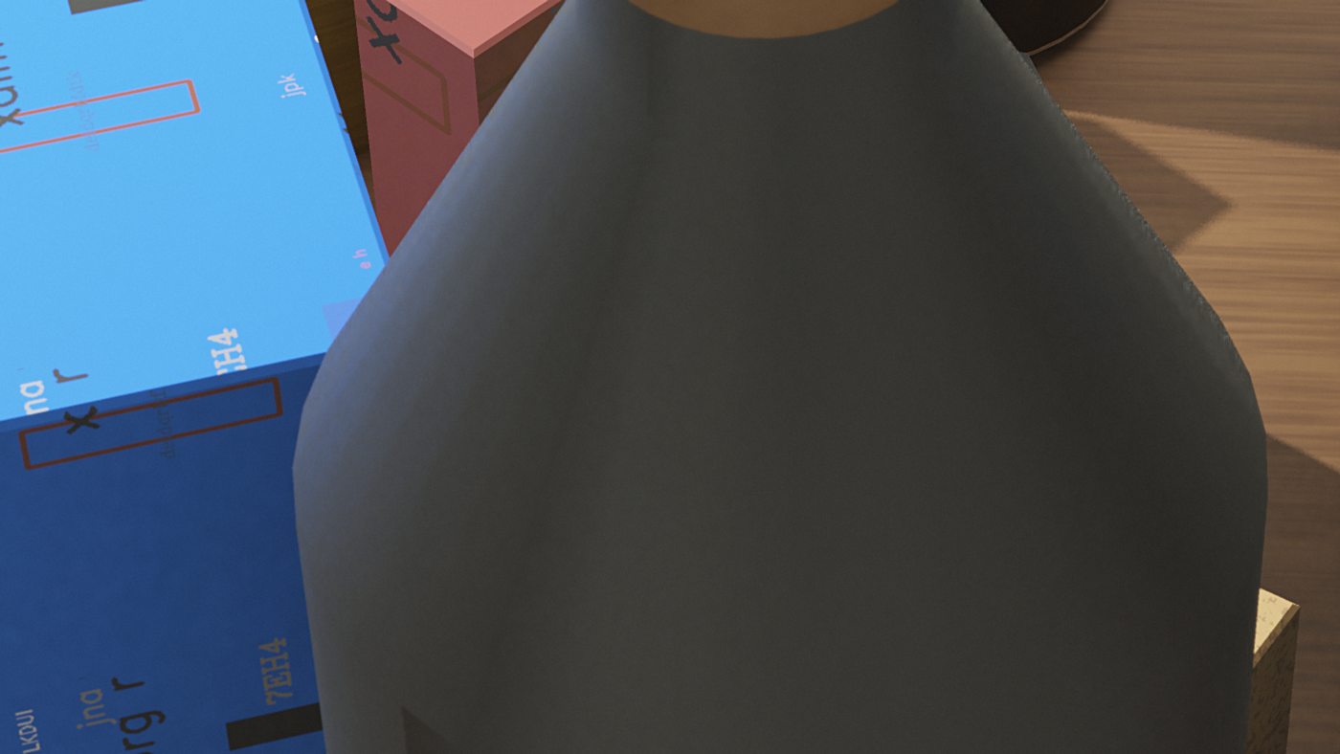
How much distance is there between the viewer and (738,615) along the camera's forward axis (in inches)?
14.95

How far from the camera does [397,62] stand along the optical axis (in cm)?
71.3

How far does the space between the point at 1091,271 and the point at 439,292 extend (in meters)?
0.055

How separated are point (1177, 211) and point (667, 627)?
404mm

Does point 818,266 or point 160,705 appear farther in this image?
point 160,705

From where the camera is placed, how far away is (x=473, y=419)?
1.270ft

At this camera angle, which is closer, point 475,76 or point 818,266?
point 818,266

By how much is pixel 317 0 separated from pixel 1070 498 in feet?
1.272

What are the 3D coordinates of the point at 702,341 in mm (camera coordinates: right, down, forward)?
(3, -3, 373)

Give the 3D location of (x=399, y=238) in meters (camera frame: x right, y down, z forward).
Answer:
(-0.044, -0.022, 0.743)

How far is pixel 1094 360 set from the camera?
0.387m

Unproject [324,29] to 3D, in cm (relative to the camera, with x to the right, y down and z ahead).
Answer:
(-5.7, -5.8, 76.1)

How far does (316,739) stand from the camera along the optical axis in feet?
1.623

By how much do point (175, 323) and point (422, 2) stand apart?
249 millimetres

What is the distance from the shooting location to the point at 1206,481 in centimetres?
40.0

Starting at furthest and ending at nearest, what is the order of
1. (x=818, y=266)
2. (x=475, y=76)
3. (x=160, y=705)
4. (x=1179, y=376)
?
(x=475, y=76), (x=160, y=705), (x=1179, y=376), (x=818, y=266)

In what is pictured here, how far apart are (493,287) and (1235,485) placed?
0.070m

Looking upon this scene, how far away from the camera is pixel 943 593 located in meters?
0.381

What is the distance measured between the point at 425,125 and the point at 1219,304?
137mm

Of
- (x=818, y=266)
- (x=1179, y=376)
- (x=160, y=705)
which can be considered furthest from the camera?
(x=160, y=705)

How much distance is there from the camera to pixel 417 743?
39.8 centimetres

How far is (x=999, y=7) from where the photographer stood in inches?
30.90

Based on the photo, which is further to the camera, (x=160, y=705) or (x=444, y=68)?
(x=444, y=68)
